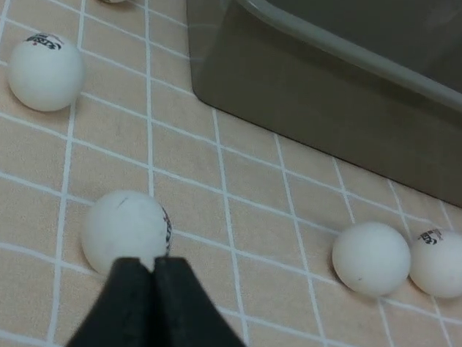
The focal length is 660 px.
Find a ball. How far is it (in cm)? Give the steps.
Pixel: (125, 229)
Edges: (80, 235), (170, 226)
Size in pixels = sqrt((170 - 80)**2 + (235 - 226)**2) = 90 px
True size ~ 3.9 cm
Depth = focal length * true size / size in pixels = 660 * 3.9 / 90 = 28.6 cm
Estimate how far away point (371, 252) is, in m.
0.346
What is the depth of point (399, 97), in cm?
39.2
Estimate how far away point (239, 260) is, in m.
0.342
